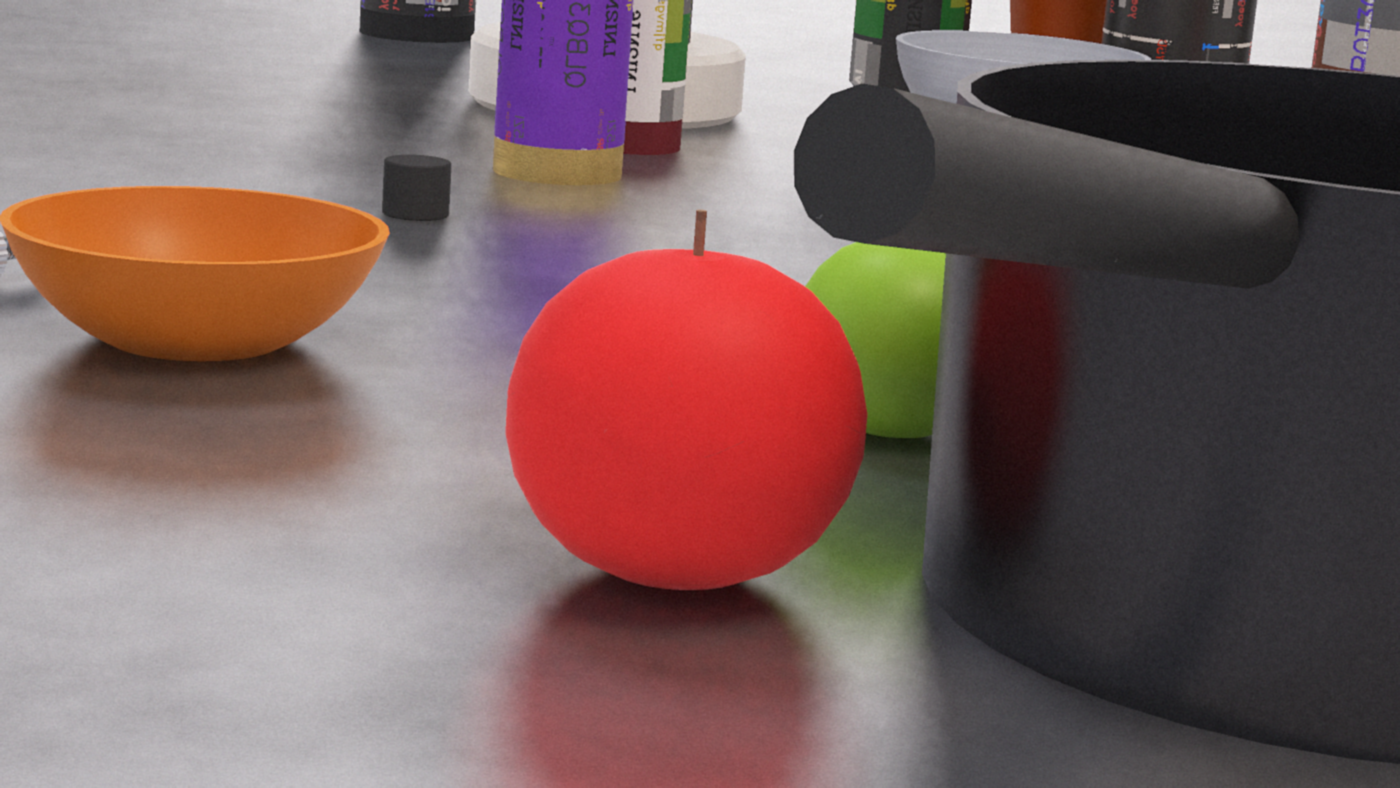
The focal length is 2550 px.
What's the distance to pixel (534,264) from the camera position? A rough figure will do. Roughly 91 centimetres.
Range to the cylinder at (416,187)? A rough figure will do. Somewhere near 96 centimetres.
Which is farther away in this picture, the bowl at (193,292) or pixel (1001,327)? Probably the bowl at (193,292).
Roughly how much farther back than pixel (1229,400) is pixel (264,303)? A rough figure will do. Looks like 22 centimetres.
